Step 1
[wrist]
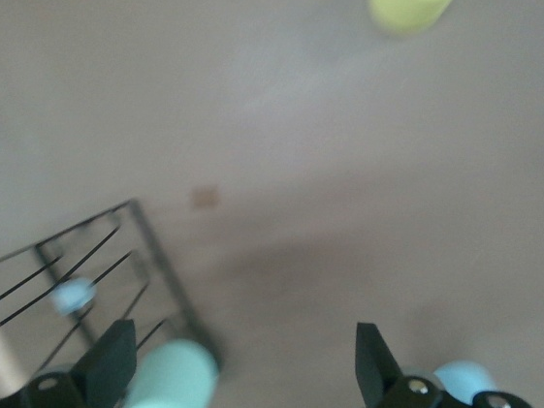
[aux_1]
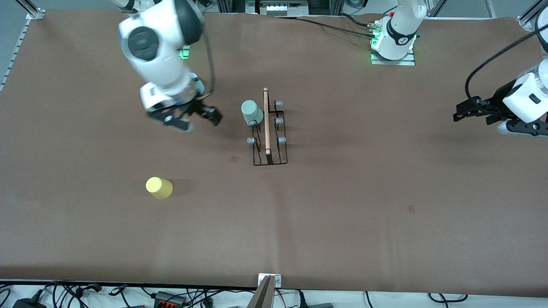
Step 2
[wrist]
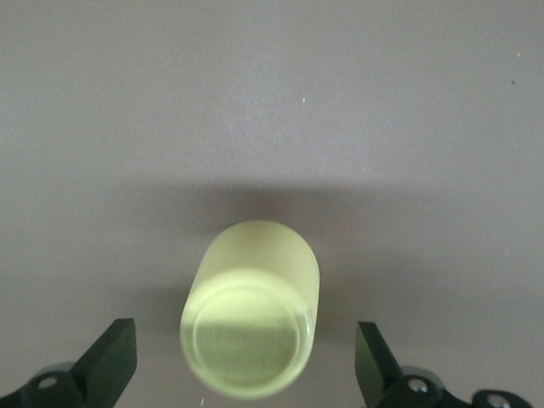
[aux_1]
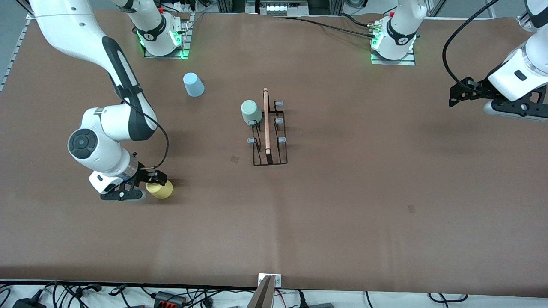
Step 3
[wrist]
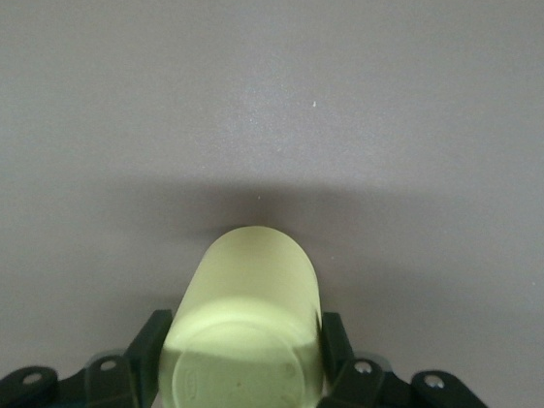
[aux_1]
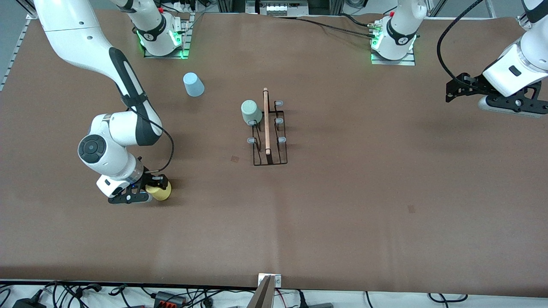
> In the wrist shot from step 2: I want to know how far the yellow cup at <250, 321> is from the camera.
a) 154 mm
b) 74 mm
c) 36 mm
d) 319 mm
a
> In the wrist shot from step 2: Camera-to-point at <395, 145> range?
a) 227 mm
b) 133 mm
a
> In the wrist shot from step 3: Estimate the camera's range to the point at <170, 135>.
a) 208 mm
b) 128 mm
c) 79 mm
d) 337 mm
a
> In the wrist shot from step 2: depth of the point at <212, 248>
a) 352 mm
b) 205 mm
b
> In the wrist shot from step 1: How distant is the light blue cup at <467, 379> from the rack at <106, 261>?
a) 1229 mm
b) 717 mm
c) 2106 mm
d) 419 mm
d
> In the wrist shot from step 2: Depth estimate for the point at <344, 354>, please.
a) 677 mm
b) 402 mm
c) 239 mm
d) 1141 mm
c
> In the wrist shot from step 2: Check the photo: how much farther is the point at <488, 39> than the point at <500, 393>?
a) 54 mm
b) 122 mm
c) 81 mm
b
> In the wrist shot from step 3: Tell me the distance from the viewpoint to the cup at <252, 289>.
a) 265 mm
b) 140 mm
b
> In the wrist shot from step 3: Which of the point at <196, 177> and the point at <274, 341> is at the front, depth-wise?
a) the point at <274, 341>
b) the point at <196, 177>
a
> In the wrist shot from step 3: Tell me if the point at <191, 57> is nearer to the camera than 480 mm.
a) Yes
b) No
a
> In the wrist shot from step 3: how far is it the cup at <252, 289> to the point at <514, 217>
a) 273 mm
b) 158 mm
b
